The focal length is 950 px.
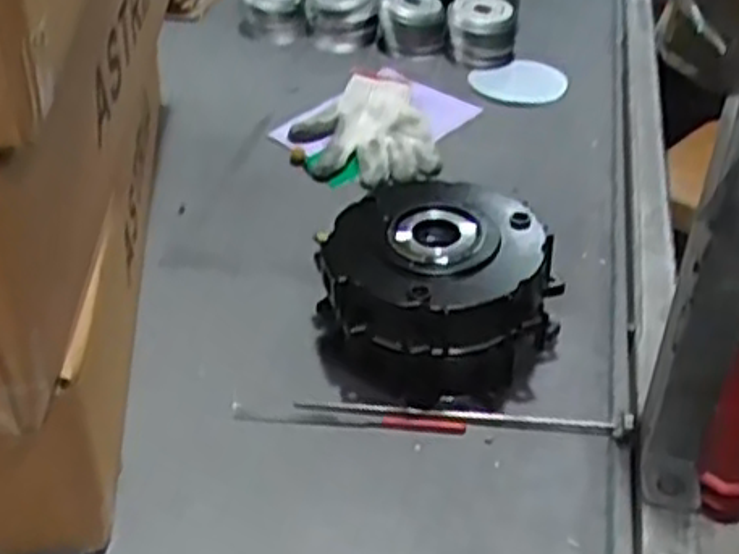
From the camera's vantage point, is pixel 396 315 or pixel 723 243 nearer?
pixel 723 243

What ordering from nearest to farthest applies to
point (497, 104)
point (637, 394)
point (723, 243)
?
point (723, 243) < point (637, 394) < point (497, 104)

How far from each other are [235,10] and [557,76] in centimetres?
40.6

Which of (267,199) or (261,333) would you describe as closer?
(261,333)

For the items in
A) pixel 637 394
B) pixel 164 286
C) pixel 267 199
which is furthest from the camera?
pixel 267 199

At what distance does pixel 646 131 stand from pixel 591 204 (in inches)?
5.79

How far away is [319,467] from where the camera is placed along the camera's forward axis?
0.670 metres

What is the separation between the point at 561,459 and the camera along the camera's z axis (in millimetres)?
692

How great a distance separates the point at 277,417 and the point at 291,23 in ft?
2.044

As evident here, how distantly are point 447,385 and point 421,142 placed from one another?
353 mm

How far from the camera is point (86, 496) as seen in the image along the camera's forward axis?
60.3 cm

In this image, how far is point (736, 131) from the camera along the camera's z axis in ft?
1.675

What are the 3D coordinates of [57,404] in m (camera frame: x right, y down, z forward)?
(-0.180, 0.074, 0.543)

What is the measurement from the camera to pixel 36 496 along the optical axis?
23.07 inches

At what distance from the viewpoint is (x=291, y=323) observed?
80.9 cm

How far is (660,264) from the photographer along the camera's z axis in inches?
34.02

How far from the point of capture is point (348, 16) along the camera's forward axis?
1.157m

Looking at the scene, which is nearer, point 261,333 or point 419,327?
point 419,327

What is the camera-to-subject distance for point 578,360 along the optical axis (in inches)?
30.69

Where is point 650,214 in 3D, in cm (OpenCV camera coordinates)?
(26.7, -6.0, 90.6)

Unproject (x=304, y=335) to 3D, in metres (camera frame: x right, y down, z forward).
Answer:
(-0.055, 0.049, 0.799)

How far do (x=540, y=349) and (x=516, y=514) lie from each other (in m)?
0.164

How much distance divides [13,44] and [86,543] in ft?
1.213
